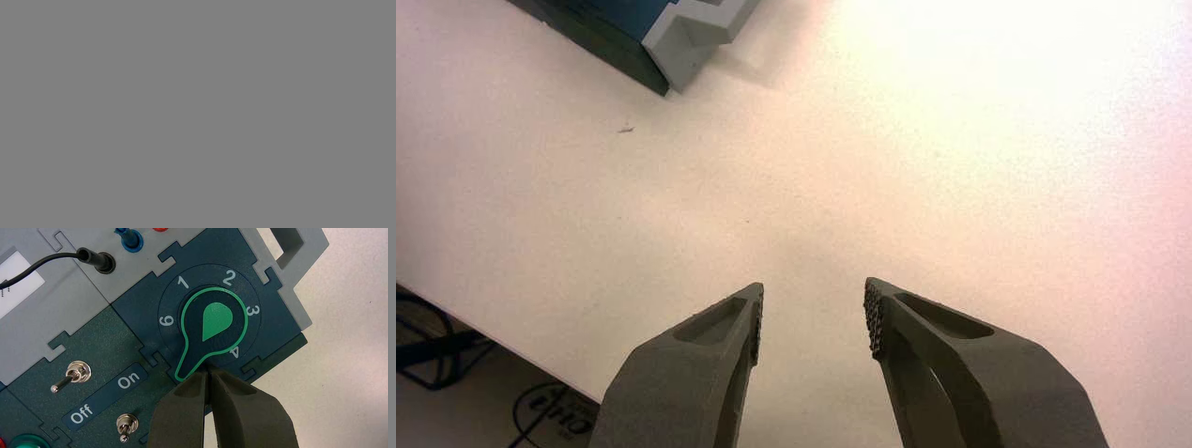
Next, the distance between the black plug seen at [98, 259] and the knob seen at [214, 322]. approx. 3.0 in
Give the depth of the blue plug seen at [130, 239] relative to the camera. approx. 4.7 in
What's the depth of the black plug seen at [98, 259] in this frame? approx. 4.4 in
Can you tell me which is farther away, the point at [325, 312] or the knob seen at [214, 322]? the point at [325, 312]
Could you estimate how far the point at [10, 439] is from the camera? approx. 5.9 in
